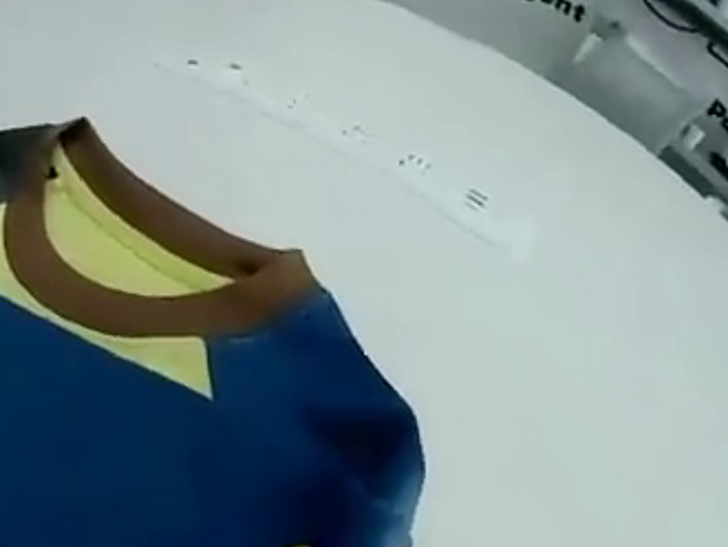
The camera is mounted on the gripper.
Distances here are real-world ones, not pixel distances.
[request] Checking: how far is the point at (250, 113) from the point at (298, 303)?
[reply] About 164 mm
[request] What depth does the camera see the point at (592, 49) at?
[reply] About 1434 mm
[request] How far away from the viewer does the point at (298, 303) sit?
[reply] About 162 mm
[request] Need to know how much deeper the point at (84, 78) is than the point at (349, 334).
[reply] About 98 mm
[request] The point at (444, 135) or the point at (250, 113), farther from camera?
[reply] The point at (444, 135)
